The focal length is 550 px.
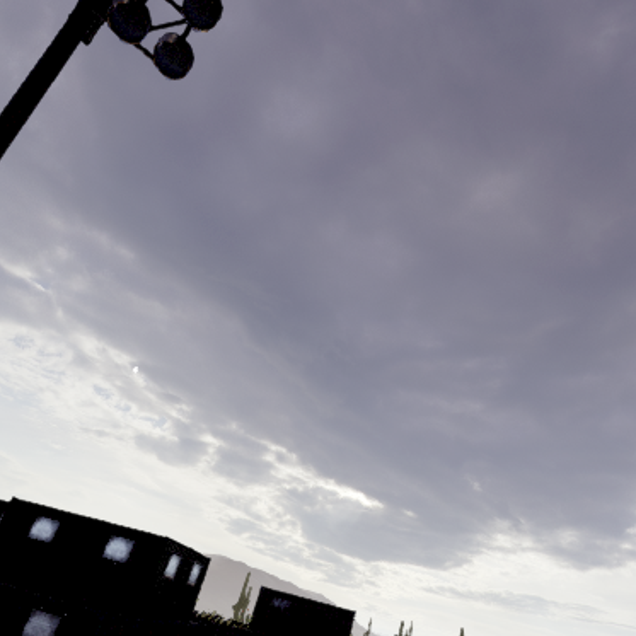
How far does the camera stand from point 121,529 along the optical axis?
60.6ft

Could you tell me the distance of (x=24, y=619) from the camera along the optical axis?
48.8ft

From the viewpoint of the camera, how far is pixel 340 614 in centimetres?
3092

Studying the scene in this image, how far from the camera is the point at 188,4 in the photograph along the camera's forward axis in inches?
349

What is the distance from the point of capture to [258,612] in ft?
103

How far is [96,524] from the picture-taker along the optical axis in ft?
61.1
